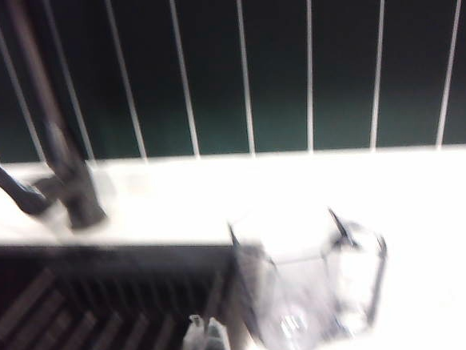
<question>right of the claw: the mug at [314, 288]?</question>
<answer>Yes.</answer>
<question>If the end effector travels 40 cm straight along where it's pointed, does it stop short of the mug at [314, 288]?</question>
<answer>No.</answer>
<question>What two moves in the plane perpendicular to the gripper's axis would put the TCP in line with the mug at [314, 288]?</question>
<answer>Right: 7.4 cm and down: 16.8 cm.</answer>
